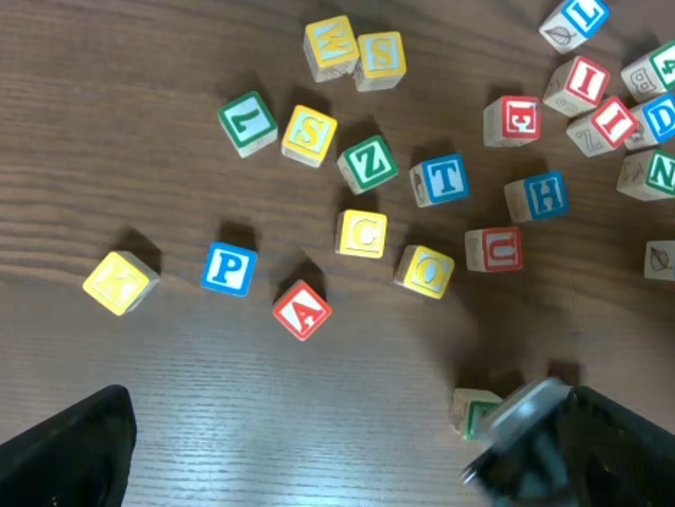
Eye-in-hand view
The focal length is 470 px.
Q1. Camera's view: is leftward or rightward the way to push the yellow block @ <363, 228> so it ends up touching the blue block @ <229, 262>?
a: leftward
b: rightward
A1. a

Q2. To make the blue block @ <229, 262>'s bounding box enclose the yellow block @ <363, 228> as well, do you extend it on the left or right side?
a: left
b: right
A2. b

